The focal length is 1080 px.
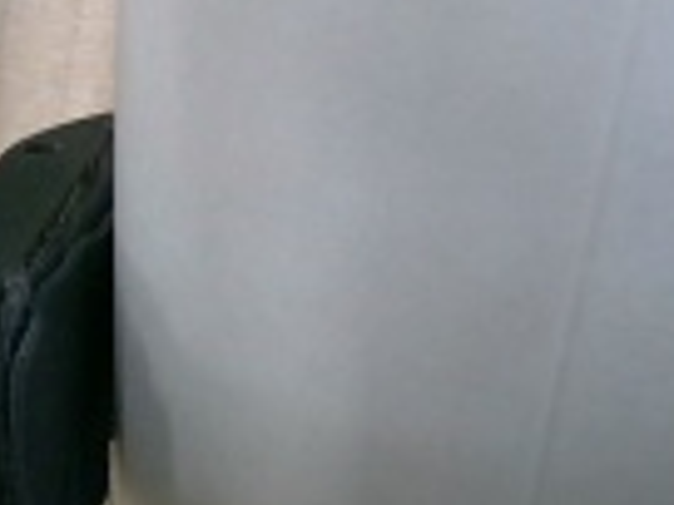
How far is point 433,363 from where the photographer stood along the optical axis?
6.1cm

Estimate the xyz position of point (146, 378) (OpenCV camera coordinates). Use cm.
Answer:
(-1.3, 0.9, 7.8)

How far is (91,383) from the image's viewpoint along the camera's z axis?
8.5 centimetres

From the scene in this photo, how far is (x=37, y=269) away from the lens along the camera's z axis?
7.6 centimetres

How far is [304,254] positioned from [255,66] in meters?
0.011

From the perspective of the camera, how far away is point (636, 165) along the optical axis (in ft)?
0.177

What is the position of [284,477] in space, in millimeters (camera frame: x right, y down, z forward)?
(-3, 14, 70)

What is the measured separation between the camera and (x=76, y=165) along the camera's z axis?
0.289ft

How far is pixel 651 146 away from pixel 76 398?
0.158ft

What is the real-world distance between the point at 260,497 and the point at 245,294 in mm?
15

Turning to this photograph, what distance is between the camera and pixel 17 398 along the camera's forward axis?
2.87 inches

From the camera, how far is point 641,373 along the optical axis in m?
0.060

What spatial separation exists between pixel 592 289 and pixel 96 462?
0.151ft

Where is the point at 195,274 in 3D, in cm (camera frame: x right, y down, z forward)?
(-0.9, 0.1, 6.8)

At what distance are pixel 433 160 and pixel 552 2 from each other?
10 mm

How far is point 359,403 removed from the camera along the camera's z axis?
0.212ft

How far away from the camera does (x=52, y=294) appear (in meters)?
0.076
